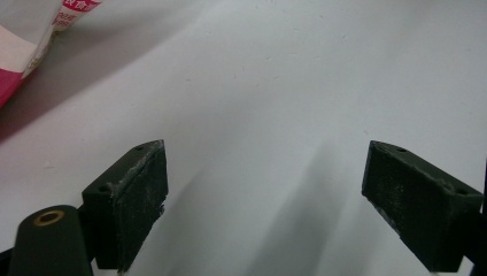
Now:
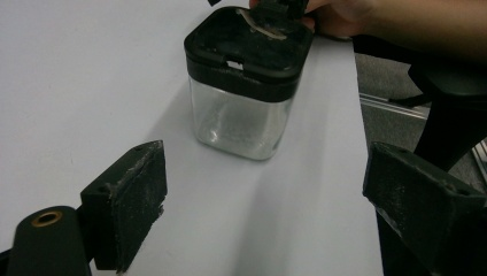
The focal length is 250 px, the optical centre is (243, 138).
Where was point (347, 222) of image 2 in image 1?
[469, 50]
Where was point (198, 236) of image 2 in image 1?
[343, 18]
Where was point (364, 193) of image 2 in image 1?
on the gripper
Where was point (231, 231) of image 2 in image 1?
[369, 23]
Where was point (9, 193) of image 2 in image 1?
out of view
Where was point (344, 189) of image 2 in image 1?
[471, 32]
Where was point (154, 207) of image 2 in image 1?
on the gripper
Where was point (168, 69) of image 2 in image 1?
out of view
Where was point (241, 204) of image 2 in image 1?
[378, 13]
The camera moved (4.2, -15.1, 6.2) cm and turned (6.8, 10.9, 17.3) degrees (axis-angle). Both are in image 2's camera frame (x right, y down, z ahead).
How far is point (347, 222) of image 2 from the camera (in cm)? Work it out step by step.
In image 1: (469, 50)
Lens distortion: small
Without the rotation = (469, 50) rotated by (-6.8, -10.9, -17.3) degrees = (363, 44)
Disparity in y = 44 - 222 = -178 px
Pixels from centre = 44 - 138 = -94 px
Depth = (focal length · move down - pixels from centre · move ahead) / disparity = (250 · (-15.1) - (-94) · 6.2) / (-178) = (-3775 - (-582.8)) / (-178) = -3192.2 / (-178) = 17.9 cm
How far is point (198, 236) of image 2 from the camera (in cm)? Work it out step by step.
In image 1: (343, 18)
Lens distortion: small
Without the rotation = (343, 18) rotated by (-6.8, -10.9, -17.3) degrees = (257, 41)
Disparity in y = 41 - 236 = -195 px
Pixels from centre = 41 - 138 = -97 px
Depth = (focal length · move down - pixels from centre · move ahead) / disparity = (250 · (-15.1) - (-97) · 6.2) / (-195) = (-3775 - (-601.4)) / (-195) = -3173.6 / (-195) = 16.3 cm
